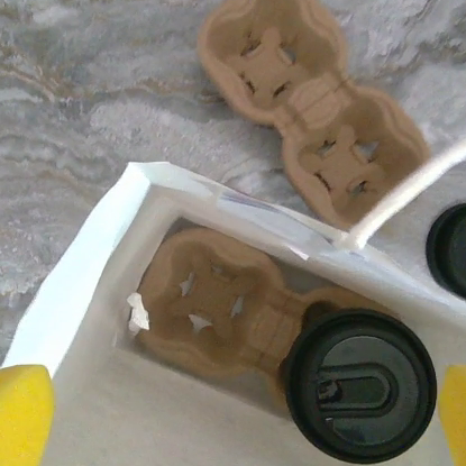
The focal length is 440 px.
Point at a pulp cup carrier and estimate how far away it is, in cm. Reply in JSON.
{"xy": [212, 305], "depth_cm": 37.5}
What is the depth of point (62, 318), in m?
0.131
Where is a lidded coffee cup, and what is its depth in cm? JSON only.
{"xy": [359, 384], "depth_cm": 24.9}
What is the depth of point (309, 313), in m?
0.334
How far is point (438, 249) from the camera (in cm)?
38.6
